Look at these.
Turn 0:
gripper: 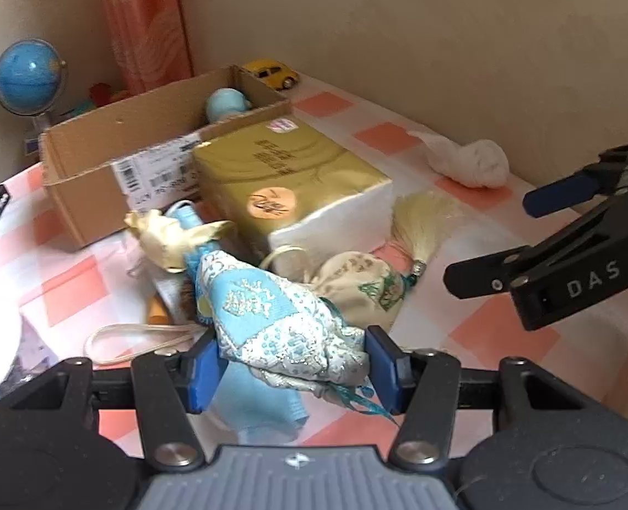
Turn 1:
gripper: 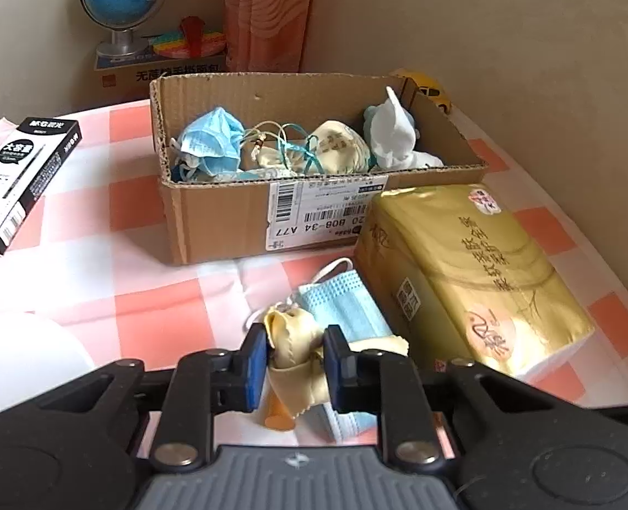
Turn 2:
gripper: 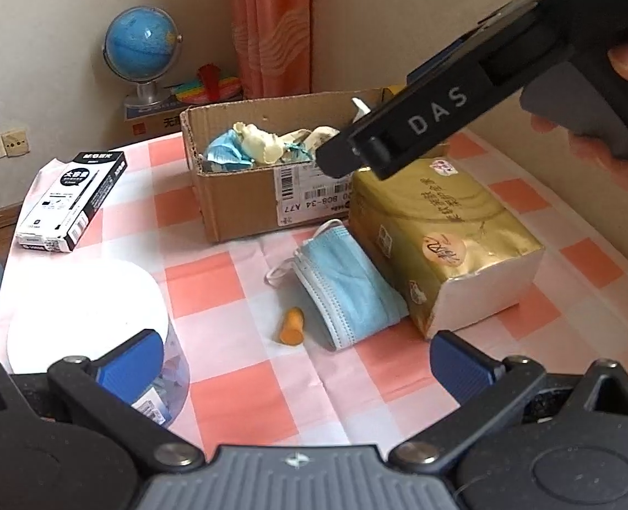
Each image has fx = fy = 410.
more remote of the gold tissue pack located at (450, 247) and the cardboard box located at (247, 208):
the cardboard box
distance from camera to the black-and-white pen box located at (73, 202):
357 mm
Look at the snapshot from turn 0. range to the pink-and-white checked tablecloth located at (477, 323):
246 mm
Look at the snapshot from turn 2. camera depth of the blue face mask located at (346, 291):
275 mm
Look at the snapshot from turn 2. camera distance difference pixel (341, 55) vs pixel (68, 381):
717 mm
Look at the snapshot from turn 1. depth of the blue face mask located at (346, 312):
215 mm
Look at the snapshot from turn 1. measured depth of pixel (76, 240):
259 mm
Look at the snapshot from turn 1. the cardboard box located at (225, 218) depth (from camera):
232 mm
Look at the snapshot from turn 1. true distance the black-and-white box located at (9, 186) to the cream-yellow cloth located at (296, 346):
267 mm
